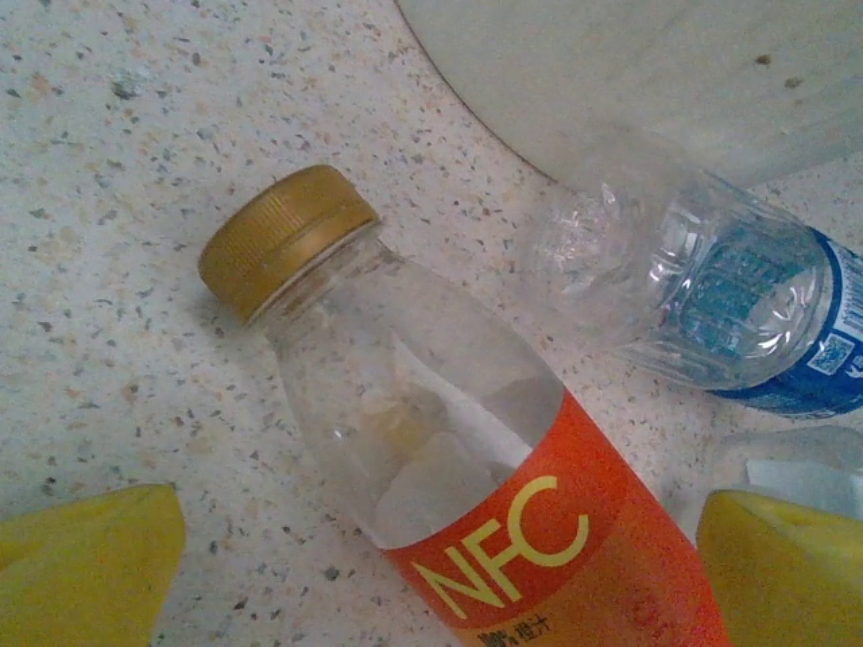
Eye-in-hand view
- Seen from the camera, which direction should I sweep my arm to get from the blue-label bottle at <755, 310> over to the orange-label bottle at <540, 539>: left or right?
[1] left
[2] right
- 1
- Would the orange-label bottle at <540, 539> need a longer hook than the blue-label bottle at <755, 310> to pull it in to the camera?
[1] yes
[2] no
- 2
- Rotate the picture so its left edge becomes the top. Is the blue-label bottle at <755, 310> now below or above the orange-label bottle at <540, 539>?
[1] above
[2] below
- 2
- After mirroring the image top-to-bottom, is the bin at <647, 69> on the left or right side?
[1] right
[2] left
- 1
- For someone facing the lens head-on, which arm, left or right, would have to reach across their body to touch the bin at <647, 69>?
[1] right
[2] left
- 1
